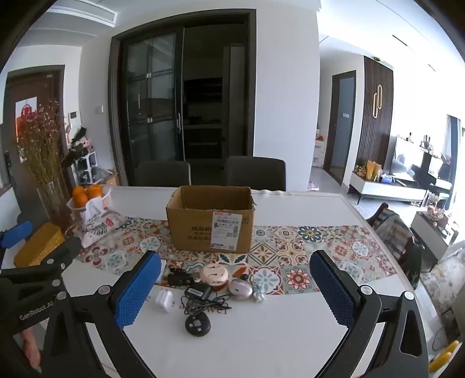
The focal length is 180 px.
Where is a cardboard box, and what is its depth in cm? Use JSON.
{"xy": [234, 200], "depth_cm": 59.3}
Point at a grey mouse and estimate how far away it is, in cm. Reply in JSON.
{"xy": [239, 288], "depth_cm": 38.7}
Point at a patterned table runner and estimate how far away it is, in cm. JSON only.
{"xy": [276, 260], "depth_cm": 50.3}
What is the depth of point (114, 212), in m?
0.60
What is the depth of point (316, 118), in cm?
145.2
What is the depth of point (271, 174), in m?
1.05
